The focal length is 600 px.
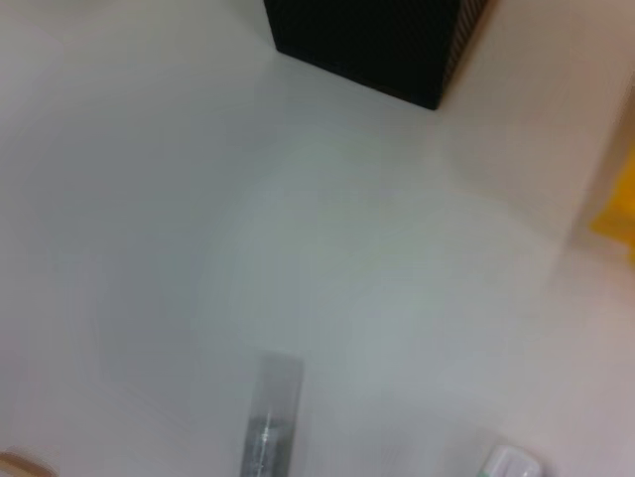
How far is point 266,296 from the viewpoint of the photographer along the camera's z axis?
0.718 feet

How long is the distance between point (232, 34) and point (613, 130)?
0.155 m

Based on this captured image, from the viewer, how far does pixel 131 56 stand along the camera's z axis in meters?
0.256

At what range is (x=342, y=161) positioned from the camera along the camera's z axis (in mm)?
231

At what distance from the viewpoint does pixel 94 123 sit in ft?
0.815

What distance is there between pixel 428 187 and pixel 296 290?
62mm

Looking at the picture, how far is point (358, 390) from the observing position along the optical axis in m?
0.206

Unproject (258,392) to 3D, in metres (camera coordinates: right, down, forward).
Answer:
(-0.023, 0.053, 0.209)

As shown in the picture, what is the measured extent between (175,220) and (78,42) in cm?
9.5

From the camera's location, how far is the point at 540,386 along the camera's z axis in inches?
7.86

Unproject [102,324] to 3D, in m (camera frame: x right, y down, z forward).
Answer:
(-0.081, 0.031, 0.222)

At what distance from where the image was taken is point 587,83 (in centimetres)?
22.9

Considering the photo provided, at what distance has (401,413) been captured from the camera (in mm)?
202

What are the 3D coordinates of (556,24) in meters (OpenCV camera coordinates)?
(0.091, -0.084, 0.238)

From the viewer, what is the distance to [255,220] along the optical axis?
22.8 cm

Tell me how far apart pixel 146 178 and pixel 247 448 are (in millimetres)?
110

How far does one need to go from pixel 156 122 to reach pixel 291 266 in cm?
8.4

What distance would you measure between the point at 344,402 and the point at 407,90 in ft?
0.382
